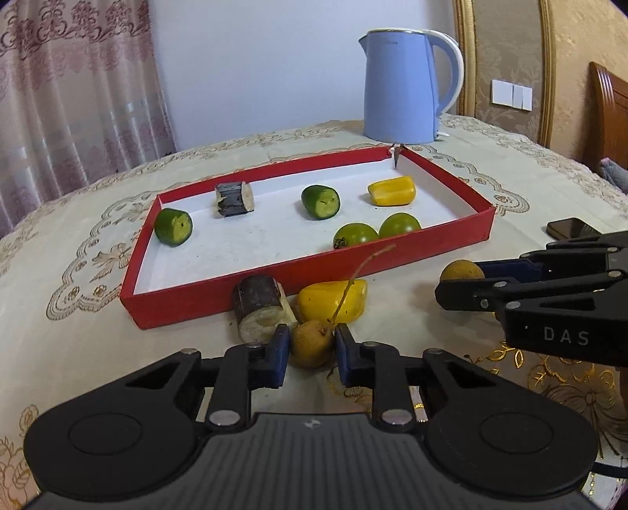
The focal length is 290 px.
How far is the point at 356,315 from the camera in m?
0.182

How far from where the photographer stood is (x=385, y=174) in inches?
14.45

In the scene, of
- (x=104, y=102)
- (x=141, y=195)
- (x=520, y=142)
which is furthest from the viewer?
(x=104, y=102)

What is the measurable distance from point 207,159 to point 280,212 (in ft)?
0.985

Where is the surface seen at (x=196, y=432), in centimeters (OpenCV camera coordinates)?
(-2.6, 3.8, 5.4)

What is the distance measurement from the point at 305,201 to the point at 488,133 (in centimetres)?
60.1

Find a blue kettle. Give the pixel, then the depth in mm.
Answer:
(404, 87), 448 mm

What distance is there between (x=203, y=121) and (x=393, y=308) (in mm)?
1298

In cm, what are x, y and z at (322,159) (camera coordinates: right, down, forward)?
(1.3, -12.7, 35.0)

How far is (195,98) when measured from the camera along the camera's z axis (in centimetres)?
109.6

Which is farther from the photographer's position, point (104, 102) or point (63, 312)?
point (104, 102)

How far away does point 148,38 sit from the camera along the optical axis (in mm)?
878

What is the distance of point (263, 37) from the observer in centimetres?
91.4

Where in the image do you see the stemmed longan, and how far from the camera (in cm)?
(310,342), 13.8 cm

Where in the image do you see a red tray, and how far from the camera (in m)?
(452,238), 0.223 m

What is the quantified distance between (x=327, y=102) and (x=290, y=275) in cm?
111.1

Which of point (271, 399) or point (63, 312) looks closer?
point (271, 399)

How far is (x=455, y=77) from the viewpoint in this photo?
16.49 inches

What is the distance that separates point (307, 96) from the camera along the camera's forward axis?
1.071 metres

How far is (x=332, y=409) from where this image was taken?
13.6 cm

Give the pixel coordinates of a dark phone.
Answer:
(571, 227)
